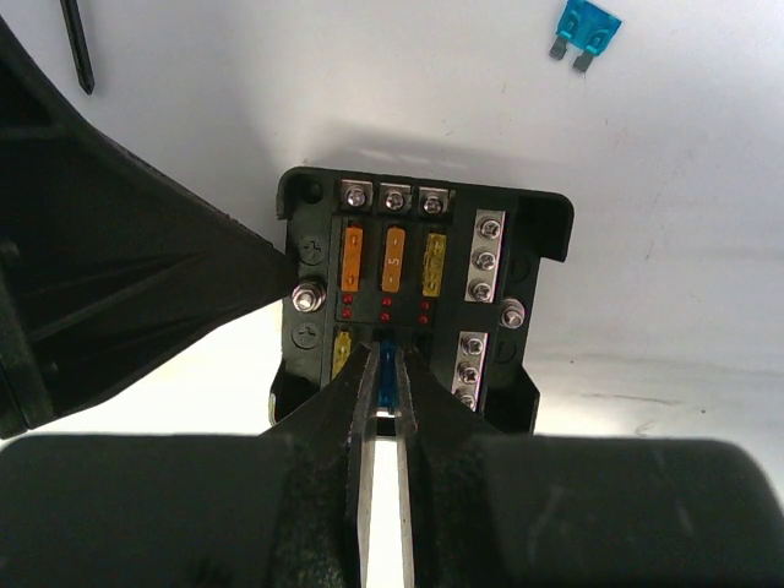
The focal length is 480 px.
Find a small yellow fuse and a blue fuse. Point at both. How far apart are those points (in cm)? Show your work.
Small yellow fuse: at (436, 241), depth ~ 15.1 cm
Blue fuse: at (589, 27), depth ~ 16.4 cm
Difference in the image plane ~ 9.3 cm
Depth difference = 16.4 - 15.1 = 1.3 cm
Total distance = sqrt(difference in the image plane**2 + depth difference**2) = sqrt(9.3**2 + 1.3**2) = 9.4 cm
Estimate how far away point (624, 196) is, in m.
0.18
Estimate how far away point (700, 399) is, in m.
0.21
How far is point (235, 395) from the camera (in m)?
0.19
